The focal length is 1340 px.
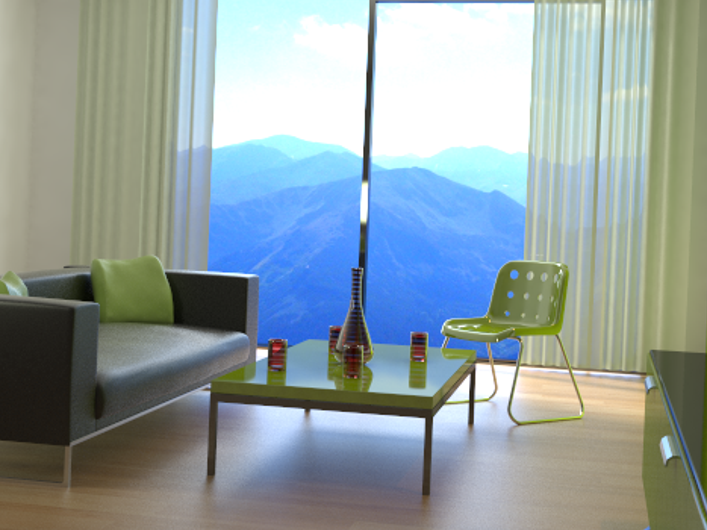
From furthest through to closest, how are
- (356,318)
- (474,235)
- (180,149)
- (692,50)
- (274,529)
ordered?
(474,235) → (180,149) → (692,50) → (356,318) → (274,529)

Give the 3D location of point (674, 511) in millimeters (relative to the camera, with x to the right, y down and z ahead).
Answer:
(608, 466, 2620)

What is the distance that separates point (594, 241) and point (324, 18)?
7243 mm

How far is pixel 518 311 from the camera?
22.9ft

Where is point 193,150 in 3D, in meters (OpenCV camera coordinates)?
(-1.10, -0.78, 9.09)

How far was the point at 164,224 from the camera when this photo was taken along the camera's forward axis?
30.1 feet

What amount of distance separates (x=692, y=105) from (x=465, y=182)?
21.9ft

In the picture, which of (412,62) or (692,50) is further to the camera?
(412,62)

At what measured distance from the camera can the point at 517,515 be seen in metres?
4.52

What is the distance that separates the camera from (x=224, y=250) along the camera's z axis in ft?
49.5

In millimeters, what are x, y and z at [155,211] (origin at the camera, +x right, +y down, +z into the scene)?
(-1367, -370, 9180)

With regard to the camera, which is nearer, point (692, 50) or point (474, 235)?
point (692, 50)

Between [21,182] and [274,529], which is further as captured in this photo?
[21,182]

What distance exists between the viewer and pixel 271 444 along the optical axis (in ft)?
18.3

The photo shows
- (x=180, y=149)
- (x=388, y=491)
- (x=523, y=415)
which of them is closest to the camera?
(x=388, y=491)

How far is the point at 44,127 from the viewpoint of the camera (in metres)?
9.44

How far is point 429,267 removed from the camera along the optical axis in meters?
15.2

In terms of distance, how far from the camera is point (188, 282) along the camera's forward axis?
270 inches

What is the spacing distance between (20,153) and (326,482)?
517 cm

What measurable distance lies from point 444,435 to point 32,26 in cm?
492

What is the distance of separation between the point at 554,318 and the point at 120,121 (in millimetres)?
3837

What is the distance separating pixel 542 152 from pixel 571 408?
7.13 ft

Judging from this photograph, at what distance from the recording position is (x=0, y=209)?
9.02 metres
